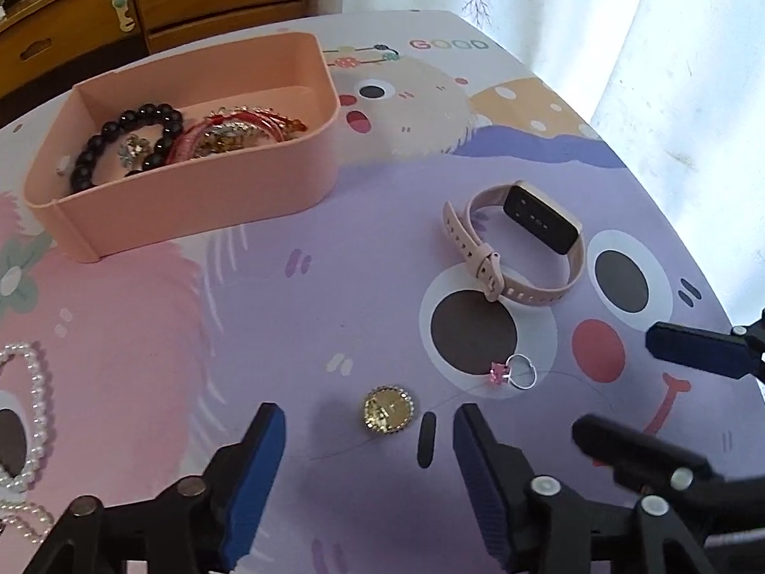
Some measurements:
Can the hand, opened 5 cm, get around the little gold brooch near (387, 408)? Yes
Between the table mat near (255, 300) and the pink tray near (192, 205), how far is it? About 5.6 cm, straight-line.
